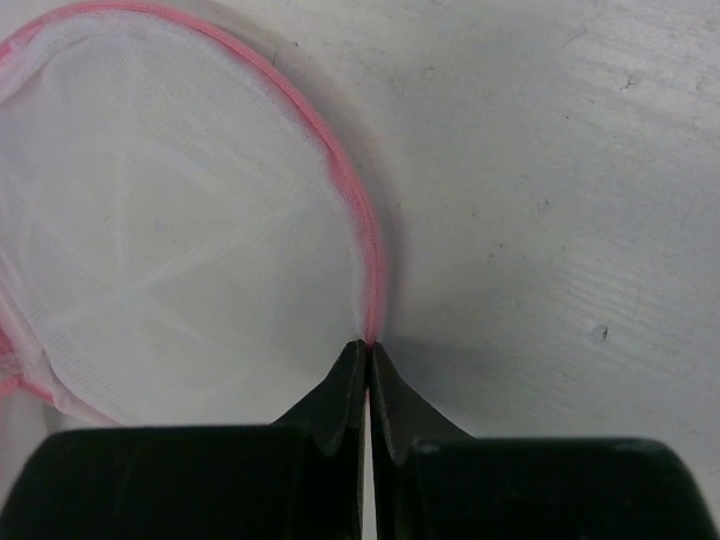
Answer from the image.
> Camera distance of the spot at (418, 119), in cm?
Approximately 12.0 centimetres
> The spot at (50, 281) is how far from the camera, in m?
Approximately 0.180 metres
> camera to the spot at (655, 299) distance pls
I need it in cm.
Approximately 11.9 centimetres
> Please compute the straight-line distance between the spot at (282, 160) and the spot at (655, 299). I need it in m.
Approximately 0.109 metres
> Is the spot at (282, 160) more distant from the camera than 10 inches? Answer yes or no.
No
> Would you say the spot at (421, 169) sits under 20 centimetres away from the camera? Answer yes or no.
Yes
